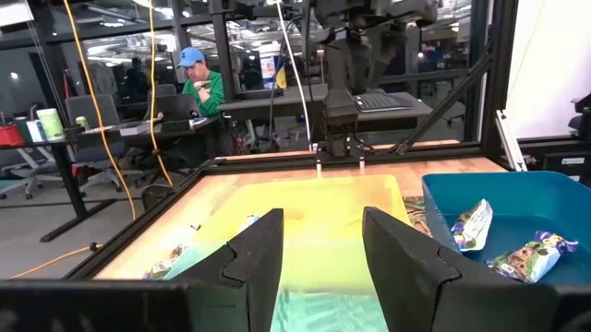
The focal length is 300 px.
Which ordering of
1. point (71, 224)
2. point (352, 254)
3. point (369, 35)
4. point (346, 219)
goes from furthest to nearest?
point (71, 224) > point (346, 219) > point (369, 35) > point (352, 254)

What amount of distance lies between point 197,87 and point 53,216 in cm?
178.0

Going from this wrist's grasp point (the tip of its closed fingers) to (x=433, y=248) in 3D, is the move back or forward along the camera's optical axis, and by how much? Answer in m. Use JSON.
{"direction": "back", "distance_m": 0.038}

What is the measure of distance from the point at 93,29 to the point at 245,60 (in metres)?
2.725

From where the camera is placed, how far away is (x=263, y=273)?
7.0cm

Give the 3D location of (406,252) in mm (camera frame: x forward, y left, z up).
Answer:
(71, -26, -20)

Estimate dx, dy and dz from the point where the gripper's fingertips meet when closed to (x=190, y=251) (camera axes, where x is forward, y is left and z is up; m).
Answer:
(0.227, 0.131, -0.074)

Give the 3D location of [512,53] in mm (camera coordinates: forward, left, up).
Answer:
(655, -474, 256)

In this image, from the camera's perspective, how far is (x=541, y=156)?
2.366 feet

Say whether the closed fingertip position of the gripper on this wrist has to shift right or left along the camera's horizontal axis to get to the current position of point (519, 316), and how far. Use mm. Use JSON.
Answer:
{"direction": "right", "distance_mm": 20}

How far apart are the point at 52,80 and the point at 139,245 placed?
348.6 centimetres

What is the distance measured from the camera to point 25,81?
310.0cm

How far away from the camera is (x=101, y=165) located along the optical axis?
301.0 cm

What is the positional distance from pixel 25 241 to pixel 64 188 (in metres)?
1.197

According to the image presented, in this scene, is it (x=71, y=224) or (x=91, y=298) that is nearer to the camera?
(x=91, y=298)

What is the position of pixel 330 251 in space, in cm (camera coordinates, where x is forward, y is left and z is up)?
(31.5, -3.4, -8.7)

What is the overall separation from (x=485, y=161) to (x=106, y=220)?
2.677 meters

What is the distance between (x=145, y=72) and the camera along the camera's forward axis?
10.613 ft

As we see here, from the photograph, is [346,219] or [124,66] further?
[124,66]

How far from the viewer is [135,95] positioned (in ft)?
10.833

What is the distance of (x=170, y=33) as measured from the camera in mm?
3069

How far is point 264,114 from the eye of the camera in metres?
1.089

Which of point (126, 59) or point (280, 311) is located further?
point (126, 59)

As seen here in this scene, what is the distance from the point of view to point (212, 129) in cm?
210.2

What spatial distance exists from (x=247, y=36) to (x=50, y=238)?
2.132 meters

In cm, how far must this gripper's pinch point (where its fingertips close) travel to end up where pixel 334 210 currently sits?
39.4

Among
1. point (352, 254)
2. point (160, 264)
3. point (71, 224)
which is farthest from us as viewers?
point (71, 224)
